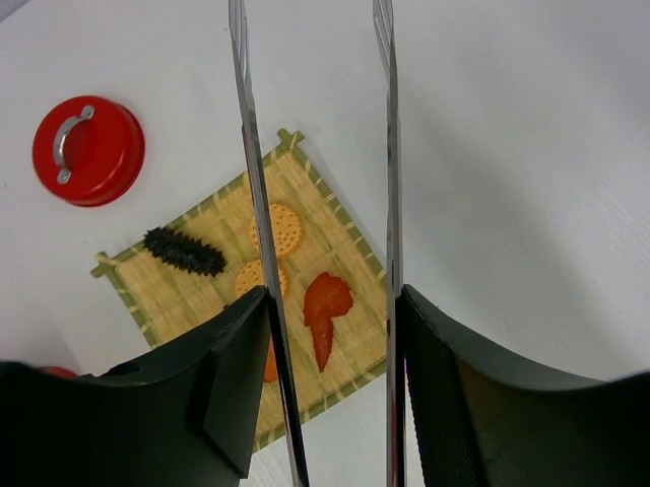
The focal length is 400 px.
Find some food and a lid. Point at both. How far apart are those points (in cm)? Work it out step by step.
Food: pixel (328, 296), depth: about 32.1 cm
Lid: pixel (88, 141), depth: about 36.9 cm
Offset in the image plane: about 26.5 cm
Depth offset = 36.9 - 32.1 = 4.8 cm
Distance = sqrt(offset in the image plane^2 + depth offset^2) = sqrt(26.5^2 + 4.8^2) = 26.9 cm
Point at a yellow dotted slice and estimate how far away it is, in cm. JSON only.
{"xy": [285, 220], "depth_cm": 33.9}
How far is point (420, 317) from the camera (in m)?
0.111
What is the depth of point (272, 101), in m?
0.372
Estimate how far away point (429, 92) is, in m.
0.351
